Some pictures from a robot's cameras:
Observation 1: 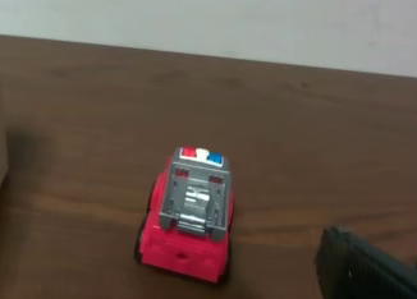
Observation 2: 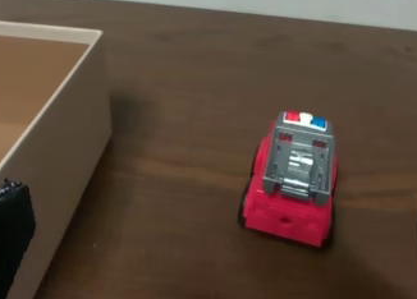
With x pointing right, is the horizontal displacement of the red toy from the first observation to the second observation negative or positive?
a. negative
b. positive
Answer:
b
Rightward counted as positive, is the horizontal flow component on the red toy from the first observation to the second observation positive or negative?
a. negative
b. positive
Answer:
b
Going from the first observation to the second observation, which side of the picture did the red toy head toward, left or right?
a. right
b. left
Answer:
a
